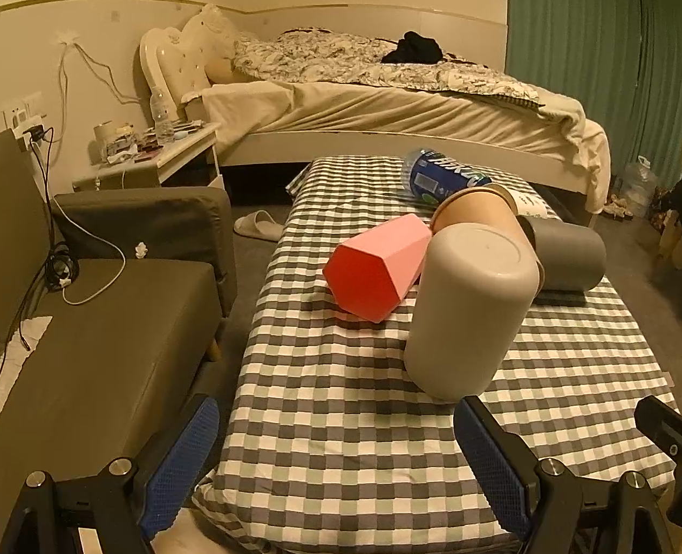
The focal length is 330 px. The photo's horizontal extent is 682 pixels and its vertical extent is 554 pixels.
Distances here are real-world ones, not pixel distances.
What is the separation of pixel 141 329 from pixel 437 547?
22.67 inches

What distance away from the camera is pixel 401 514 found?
0.477ft

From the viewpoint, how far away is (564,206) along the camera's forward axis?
1.547m

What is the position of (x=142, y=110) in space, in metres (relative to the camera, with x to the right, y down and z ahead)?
(-0.855, -0.755, 1.130)

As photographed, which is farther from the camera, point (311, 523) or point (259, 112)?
point (259, 112)

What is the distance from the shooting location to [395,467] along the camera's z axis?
16.8 centimetres

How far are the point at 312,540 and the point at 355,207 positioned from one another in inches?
14.13

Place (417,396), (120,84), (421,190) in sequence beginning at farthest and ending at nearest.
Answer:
(120,84)
(421,190)
(417,396)

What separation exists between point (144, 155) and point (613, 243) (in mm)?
2220

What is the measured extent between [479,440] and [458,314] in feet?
0.289

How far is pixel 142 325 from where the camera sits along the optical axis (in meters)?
0.531

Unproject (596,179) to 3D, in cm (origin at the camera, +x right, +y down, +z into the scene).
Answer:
(118.1, -48.5, 115.9)

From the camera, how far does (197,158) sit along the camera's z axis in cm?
121.5

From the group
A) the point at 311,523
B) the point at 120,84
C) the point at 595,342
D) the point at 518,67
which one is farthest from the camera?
the point at 518,67

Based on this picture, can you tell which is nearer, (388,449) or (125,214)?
(388,449)

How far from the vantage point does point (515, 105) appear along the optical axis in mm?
1094

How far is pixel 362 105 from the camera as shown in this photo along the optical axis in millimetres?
1188

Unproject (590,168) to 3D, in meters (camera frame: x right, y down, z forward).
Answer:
(1.150, -0.535, 1.159)

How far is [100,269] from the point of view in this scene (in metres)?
0.667

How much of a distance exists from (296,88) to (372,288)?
1241 millimetres

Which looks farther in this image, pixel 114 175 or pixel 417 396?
pixel 114 175

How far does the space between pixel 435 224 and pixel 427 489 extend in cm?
22.0

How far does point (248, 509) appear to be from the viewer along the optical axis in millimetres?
147
